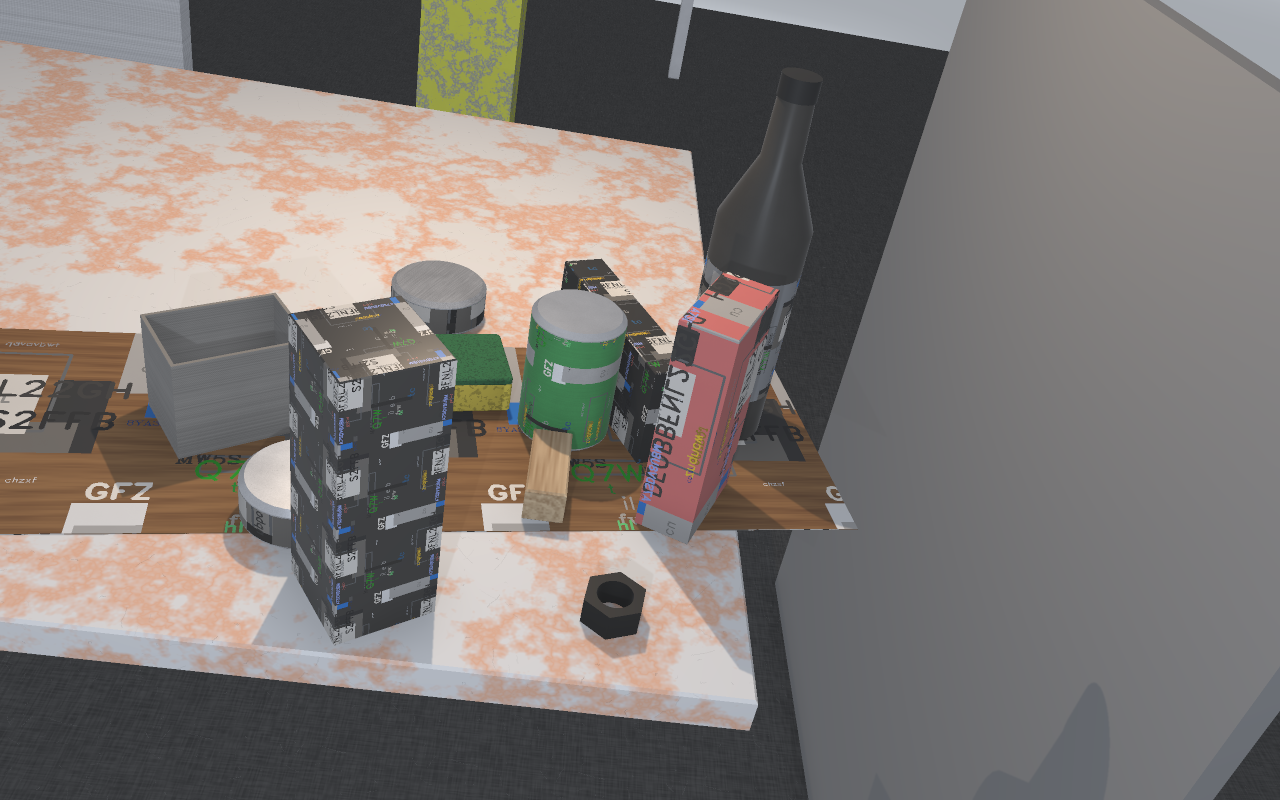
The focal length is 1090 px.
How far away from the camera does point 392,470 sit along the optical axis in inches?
24.25

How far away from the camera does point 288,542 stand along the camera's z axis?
0.72m

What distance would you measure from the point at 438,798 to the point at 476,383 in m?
0.81

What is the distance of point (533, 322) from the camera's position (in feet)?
2.70

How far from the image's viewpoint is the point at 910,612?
1265 mm

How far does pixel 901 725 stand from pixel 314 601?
79.1 cm

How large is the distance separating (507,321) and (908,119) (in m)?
3.54

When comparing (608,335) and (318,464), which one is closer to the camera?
(318,464)

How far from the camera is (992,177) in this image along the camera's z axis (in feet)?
3.94

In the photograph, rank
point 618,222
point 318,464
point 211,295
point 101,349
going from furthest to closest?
point 618,222 → point 211,295 → point 101,349 → point 318,464

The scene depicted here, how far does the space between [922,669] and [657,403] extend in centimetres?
55.7

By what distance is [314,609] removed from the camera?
689mm

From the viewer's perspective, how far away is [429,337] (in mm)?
611

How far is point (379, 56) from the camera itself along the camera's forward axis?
378.6cm

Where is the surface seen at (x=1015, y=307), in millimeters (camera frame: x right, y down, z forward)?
(377, -93, 1097)

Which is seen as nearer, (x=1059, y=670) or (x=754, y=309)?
(x=754, y=309)

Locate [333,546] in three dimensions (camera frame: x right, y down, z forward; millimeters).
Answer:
(-176, 84, 628)
